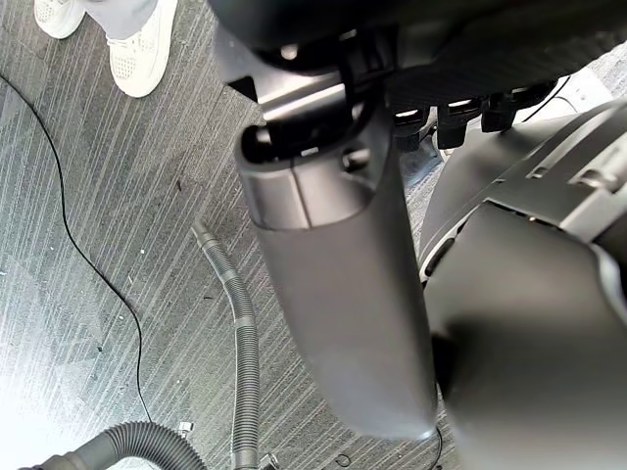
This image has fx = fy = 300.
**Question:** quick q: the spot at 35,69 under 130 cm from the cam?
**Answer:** Yep.

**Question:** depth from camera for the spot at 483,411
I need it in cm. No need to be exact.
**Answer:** 7 cm.

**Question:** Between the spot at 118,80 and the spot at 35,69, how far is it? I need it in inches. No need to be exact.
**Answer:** 11 in.

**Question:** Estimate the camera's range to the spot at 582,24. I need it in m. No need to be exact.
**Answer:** 0.05 m.

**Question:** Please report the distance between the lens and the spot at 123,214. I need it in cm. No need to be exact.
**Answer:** 79 cm.

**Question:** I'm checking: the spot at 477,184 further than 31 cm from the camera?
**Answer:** Nope.

